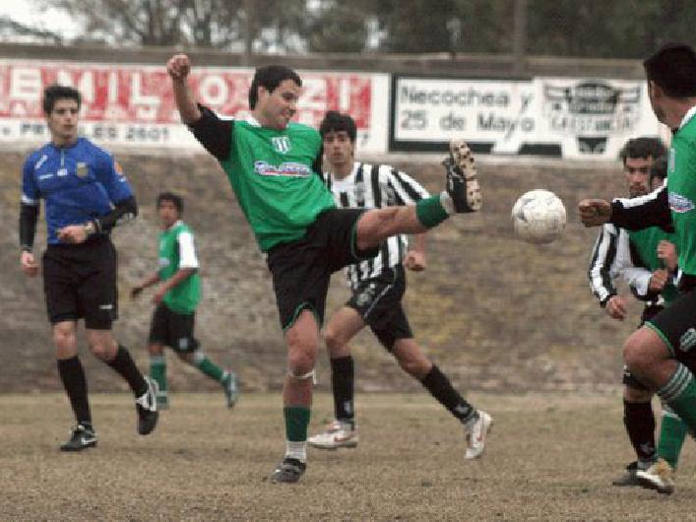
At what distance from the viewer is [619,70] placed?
40.6 metres

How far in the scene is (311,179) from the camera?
53.8 feet

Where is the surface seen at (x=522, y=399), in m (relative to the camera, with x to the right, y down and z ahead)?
(1.98, 1.58, 36.27)

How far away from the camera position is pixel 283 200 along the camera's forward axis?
52.9 ft

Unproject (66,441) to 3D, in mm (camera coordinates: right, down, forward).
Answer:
(-1886, 1210, 21352)

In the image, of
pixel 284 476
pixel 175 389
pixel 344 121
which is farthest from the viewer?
pixel 175 389

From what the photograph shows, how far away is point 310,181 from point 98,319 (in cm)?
420

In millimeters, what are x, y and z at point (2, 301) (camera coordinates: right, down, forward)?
(-4148, 490, 38268)

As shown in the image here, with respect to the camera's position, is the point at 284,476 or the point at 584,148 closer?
the point at 284,476

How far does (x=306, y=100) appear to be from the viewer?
39440 millimetres

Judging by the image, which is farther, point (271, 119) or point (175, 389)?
point (175, 389)

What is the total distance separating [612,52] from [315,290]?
82.2ft

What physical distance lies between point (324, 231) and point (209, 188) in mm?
23784

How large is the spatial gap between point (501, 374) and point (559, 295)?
4.48ft

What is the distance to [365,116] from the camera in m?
39.7

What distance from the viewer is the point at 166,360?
38916 millimetres

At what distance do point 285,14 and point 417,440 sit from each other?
18.0 metres

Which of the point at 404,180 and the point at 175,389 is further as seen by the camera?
the point at 175,389

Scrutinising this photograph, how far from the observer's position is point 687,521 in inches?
528

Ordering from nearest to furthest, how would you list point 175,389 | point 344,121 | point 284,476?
point 284,476, point 344,121, point 175,389

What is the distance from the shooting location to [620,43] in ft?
134

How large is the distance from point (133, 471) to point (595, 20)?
24818mm

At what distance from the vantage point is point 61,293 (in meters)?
20.2
